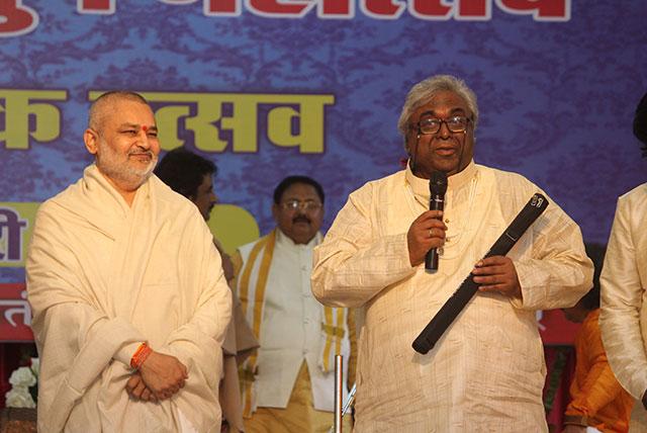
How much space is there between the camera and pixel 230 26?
1060 centimetres

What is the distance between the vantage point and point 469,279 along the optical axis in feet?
20.6

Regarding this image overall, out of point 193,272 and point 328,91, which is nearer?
point 193,272

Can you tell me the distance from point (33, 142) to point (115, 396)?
4.00 m

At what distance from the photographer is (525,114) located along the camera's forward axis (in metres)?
10.7

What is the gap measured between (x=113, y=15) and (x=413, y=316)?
15.2 ft

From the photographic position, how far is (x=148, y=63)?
10587mm

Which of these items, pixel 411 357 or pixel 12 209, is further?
pixel 12 209

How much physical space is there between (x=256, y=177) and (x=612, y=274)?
448 centimetres

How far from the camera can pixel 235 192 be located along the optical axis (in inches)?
418

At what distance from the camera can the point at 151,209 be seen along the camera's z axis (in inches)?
285

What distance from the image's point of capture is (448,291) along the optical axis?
6362 mm

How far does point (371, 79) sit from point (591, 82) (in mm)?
1184

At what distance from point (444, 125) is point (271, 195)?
4.13m

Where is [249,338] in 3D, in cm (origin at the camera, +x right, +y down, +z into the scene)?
(-34, 56, 921)

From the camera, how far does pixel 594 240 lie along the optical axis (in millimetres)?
10632

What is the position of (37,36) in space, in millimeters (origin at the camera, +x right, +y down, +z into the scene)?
(-1501, -943, 10525)

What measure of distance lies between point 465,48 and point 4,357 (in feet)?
9.80

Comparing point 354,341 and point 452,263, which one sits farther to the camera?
point 354,341

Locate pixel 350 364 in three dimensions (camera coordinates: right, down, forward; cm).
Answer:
(14, 76, 1023)

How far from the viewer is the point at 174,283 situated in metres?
7.05
